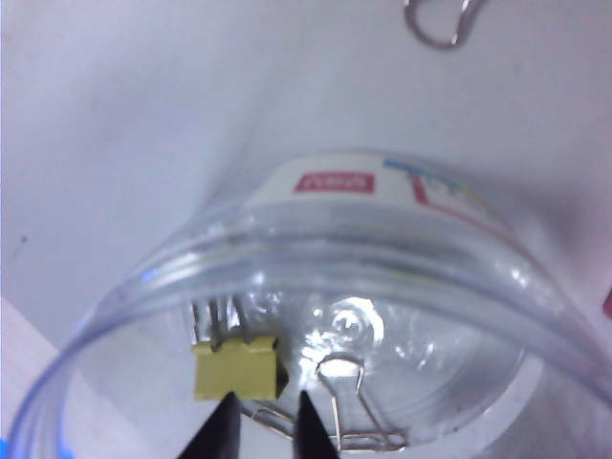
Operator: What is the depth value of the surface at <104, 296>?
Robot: 0.133 m
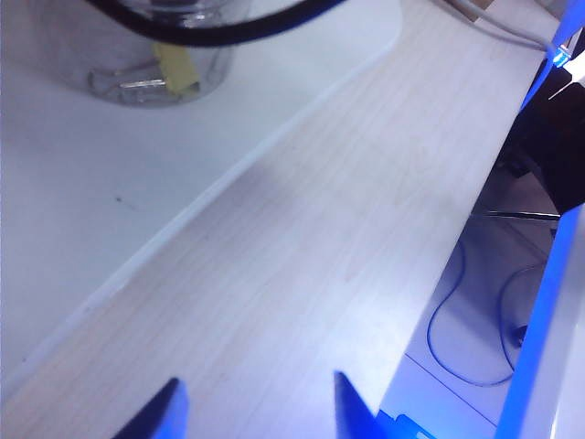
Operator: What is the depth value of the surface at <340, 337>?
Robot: 0.256 m
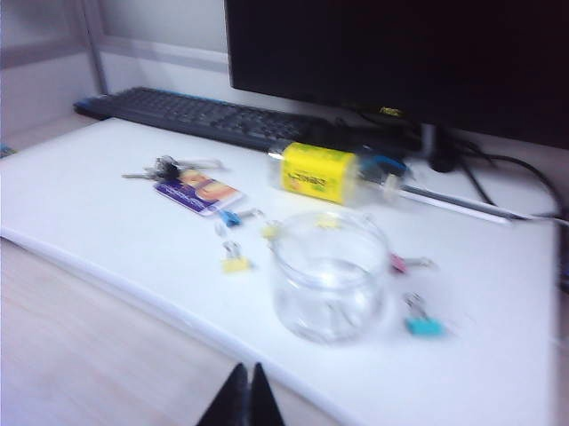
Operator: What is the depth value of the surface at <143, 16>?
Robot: 0.820 m
